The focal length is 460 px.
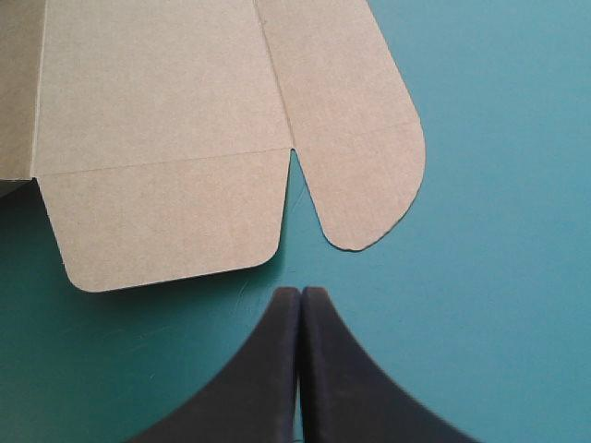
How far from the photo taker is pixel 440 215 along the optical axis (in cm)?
29.2

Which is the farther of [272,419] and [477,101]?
[477,101]

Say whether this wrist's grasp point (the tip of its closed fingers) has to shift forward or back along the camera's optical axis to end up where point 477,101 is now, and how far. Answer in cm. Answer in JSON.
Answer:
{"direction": "forward", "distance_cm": 20.6}

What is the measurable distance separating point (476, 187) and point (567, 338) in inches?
3.98

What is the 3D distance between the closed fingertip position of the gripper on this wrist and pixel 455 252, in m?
0.186

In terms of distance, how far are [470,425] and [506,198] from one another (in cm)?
13.9

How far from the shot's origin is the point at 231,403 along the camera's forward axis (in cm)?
6.9

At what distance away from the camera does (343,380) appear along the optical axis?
0.252 ft

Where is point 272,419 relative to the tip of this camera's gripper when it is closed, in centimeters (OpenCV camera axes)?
(-0.4, -0.1, -5.8)

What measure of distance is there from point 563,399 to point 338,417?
23.0 centimetres

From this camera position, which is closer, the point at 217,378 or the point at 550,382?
the point at 217,378

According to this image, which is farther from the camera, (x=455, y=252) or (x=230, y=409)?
(x=455, y=252)

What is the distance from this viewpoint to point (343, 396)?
2.82 inches

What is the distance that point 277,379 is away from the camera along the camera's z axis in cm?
7.6

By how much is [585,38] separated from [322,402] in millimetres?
397

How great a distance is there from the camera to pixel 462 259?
27.8 cm

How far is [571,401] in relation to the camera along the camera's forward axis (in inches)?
9.35

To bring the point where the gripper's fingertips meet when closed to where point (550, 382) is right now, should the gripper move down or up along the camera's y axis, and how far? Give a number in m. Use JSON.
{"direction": "down", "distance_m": 0.064}

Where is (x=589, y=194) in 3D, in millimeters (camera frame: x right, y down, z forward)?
(187, -4, 292)

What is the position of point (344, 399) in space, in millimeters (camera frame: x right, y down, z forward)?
(8, 31, 71)

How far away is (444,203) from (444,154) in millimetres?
36

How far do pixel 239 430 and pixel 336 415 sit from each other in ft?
0.046

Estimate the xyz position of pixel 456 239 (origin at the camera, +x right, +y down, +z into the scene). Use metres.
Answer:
(0.101, 0.025, 0.284)

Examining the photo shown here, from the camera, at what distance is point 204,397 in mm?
71

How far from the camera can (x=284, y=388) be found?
0.074 m
